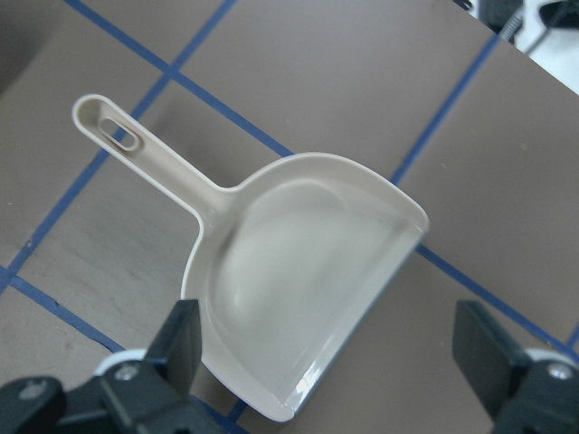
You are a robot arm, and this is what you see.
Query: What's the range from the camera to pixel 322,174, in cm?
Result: 39.6
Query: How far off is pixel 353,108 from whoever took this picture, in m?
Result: 0.423
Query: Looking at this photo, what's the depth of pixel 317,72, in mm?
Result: 426
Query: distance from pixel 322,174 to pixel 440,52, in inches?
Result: 7.5
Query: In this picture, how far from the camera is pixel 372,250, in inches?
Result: 15.7
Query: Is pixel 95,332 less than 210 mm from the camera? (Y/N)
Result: N
